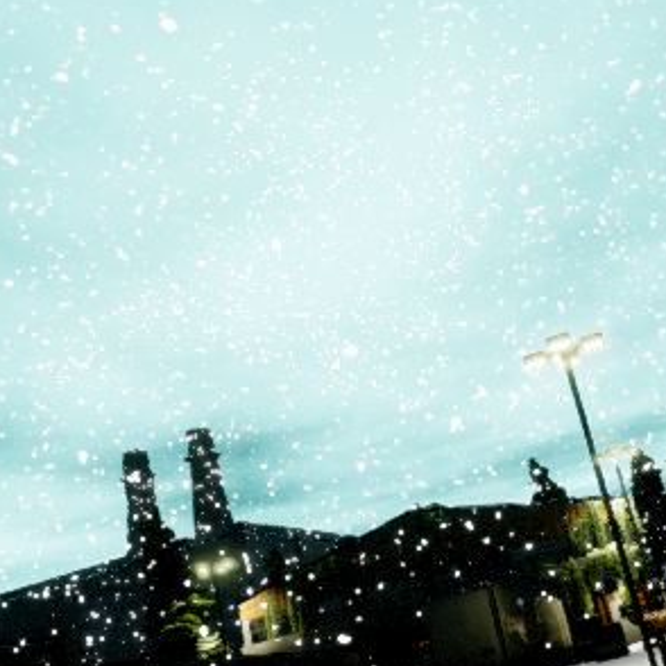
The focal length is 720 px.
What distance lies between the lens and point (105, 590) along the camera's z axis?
67371 mm

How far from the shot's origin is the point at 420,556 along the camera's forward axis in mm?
40013

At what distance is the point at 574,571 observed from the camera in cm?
3558

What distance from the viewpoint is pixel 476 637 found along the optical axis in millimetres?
22858

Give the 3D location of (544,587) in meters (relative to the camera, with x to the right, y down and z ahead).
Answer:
(11.49, 14.04, 36.10)

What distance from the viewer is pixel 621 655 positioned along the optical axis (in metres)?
25.5

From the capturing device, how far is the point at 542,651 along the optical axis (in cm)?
2730

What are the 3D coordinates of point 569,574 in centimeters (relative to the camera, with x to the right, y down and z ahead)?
(1277, 1322, 3578)

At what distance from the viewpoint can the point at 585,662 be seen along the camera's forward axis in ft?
90.0

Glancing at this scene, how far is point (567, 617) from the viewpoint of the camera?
3499cm

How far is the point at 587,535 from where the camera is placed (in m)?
36.2

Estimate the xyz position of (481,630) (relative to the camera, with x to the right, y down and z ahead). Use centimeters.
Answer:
(506, 1032, 2288)
